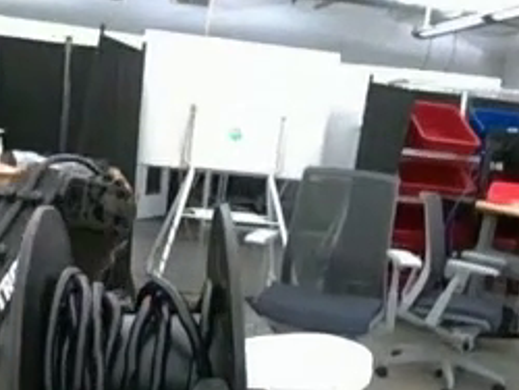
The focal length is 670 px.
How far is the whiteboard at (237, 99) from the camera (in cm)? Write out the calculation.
Physical span ≈ 90.2 cm
Edge pixels: (231, 170), (243, 42)
Span in the image = √((243 - 231)² + (170 - 42)²) = 129 px
Distance = focal length × physical span / span in the image = 670 × 90.2 / 129 = 468.5 cm
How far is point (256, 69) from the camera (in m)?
4.80
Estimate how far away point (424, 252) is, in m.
3.65
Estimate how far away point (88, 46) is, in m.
3.75
